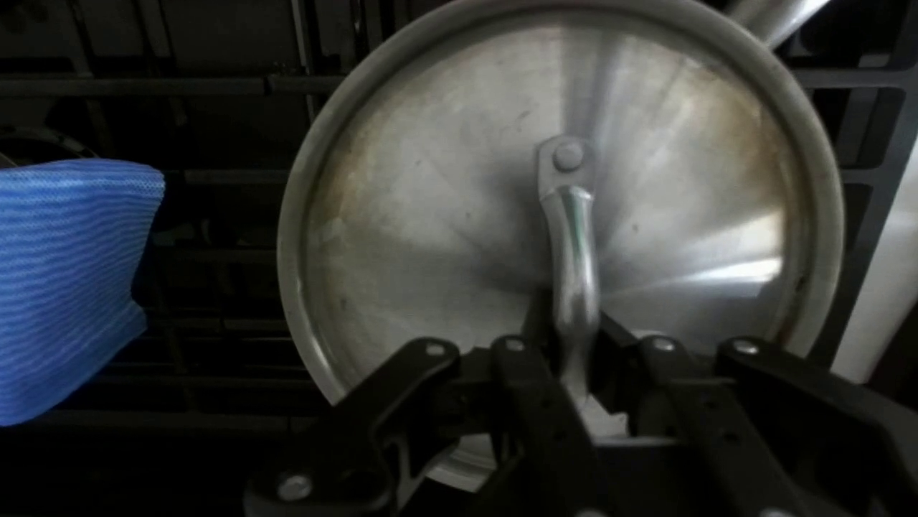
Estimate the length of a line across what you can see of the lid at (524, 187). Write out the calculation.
Physical size ~ 18.2 cm
Endpoints: (281, 213), (831, 156)
Size in pixels = sqrt((831 - 281)**2 + (213 - 156)**2) = 553 px
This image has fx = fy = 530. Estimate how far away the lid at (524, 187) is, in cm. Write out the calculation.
Distance from the camera = focal length * physical size / size in pixels = 530 * 18.2 / 553 = 17.4 cm
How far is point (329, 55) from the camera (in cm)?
28.7
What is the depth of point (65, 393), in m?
0.307
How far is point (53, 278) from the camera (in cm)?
26.7
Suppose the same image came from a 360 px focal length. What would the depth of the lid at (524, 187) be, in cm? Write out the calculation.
Distance from the camera = focal length * physical size / size in pixels = 360 * 18.2 / 553 = 11.8 cm
